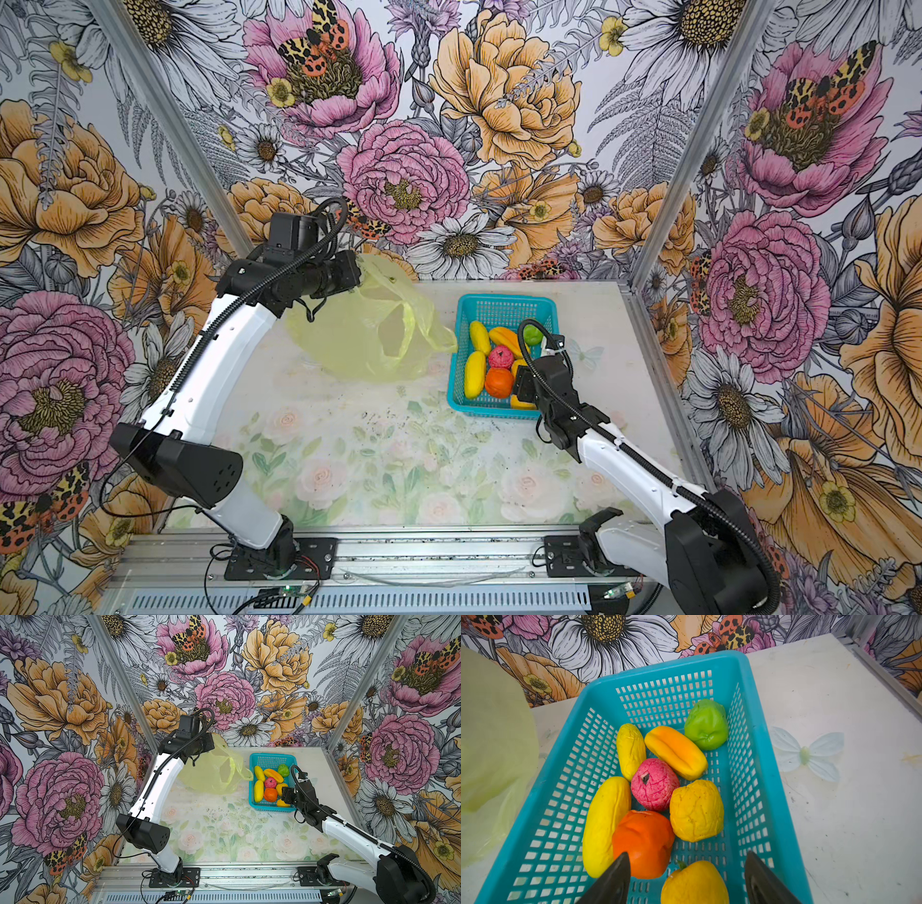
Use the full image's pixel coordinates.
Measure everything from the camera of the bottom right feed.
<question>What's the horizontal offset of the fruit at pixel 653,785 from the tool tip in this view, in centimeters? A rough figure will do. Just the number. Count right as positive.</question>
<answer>-4</answer>
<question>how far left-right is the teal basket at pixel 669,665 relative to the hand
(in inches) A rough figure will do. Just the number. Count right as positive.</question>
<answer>-1</answer>
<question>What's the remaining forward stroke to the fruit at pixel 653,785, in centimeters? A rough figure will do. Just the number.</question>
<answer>11</answer>
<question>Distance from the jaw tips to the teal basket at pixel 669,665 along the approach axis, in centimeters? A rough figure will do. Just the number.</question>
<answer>23</answer>
